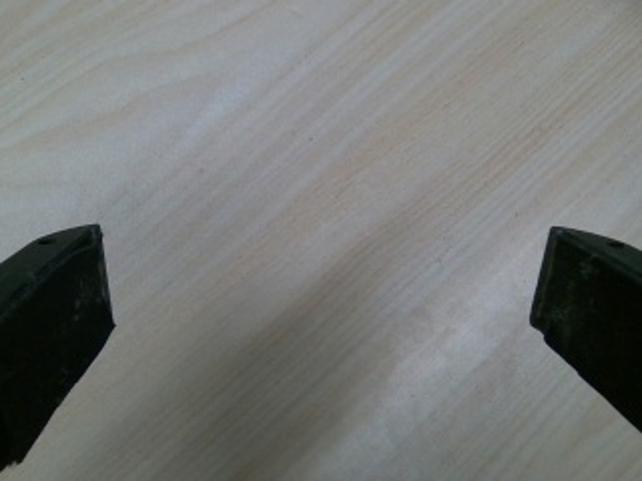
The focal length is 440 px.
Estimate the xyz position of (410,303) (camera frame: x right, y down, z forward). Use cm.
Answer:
(3.0, 2.1, 14.8)

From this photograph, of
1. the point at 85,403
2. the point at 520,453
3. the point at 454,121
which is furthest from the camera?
the point at 454,121

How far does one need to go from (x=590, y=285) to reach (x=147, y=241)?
11.8 centimetres

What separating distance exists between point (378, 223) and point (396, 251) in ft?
0.037

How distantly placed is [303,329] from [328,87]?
8.7 centimetres

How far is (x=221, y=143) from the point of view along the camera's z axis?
0.482 ft

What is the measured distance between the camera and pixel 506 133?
0.551 ft

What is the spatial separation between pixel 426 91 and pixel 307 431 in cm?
12.7

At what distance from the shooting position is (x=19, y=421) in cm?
6.3

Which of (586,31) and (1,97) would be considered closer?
(1,97)

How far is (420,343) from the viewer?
5.73 inches

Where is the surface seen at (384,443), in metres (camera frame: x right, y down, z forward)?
(0.020, 0.064, 0.137)

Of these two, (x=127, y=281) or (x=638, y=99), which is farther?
(x=638, y=99)

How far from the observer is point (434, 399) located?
0.468ft

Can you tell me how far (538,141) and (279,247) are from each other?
0.107m

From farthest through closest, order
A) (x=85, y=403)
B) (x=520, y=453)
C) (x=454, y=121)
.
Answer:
1. (x=454, y=121)
2. (x=520, y=453)
3. (x=85, y=403)

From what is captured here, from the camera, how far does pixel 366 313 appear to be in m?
0.144

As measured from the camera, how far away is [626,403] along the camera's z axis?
7.3cm

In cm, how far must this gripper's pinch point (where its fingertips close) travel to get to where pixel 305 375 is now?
4.4

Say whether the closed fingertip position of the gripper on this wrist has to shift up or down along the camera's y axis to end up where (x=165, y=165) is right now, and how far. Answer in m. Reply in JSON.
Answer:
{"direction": "up", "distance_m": 0.032}

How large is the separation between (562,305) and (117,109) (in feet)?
0.461

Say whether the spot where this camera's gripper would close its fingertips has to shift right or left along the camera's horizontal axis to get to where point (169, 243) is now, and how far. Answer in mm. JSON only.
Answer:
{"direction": "left", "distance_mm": 51}

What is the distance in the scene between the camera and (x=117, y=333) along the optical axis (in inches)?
5.07

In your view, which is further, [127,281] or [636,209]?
[636,209]

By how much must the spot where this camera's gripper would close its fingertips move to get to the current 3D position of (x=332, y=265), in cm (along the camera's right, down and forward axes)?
(0.1, 0.2, 3.3)

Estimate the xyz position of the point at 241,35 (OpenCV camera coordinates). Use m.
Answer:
(-0.029, -0.075, 0.157)

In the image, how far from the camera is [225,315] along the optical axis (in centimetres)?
13.6
